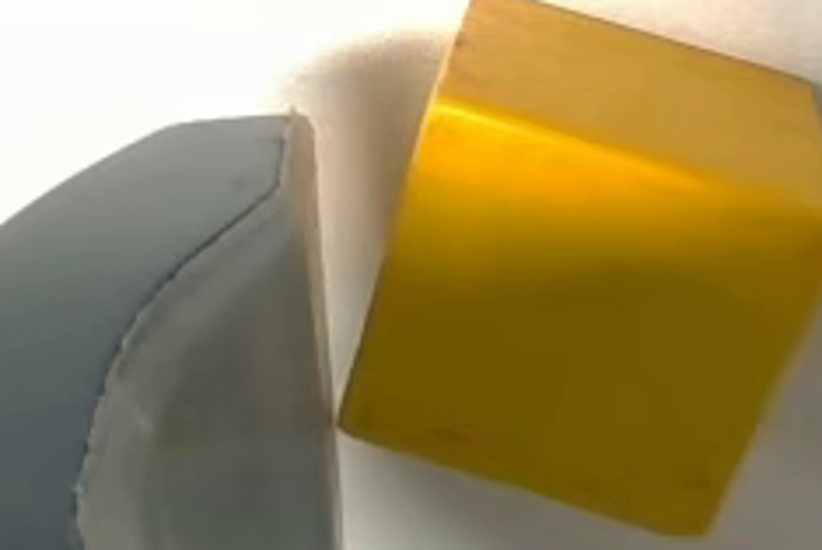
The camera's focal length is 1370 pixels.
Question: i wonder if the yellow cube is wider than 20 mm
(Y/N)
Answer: Y

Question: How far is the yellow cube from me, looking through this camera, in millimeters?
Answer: 120 mm

